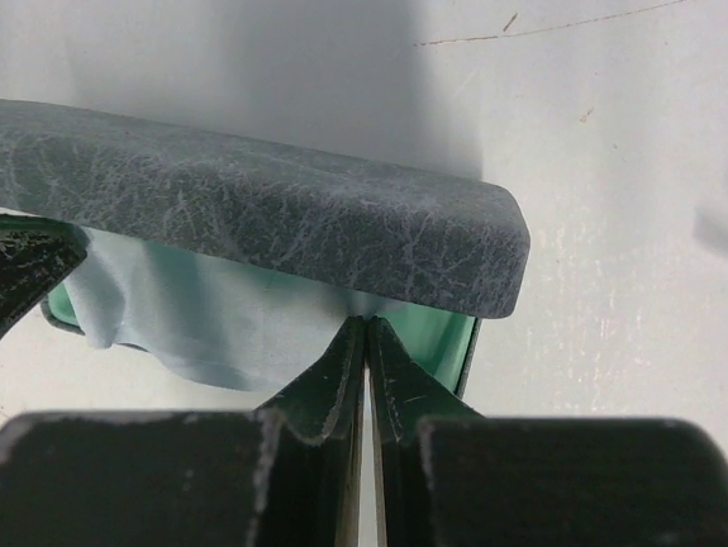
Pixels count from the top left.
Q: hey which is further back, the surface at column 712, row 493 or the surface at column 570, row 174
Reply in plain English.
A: The farther one is the surface at column 570, row 174.
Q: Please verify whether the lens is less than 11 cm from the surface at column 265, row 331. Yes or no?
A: no
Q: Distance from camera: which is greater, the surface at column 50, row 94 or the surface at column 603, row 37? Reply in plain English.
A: The surface at column 50, row 94 sits farther back.
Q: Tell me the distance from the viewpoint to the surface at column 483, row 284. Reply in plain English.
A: I'd say 8.8 cm.
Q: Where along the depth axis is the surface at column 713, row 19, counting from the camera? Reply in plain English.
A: The depth is 14.3 cm.
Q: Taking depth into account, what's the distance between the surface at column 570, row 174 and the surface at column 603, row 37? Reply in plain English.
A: Straight line: 4.2 cm.
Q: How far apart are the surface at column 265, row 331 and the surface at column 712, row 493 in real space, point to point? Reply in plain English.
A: Roughly 15.1 cm.
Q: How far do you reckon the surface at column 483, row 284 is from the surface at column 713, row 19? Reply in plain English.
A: The distance is about 12.4 cm.
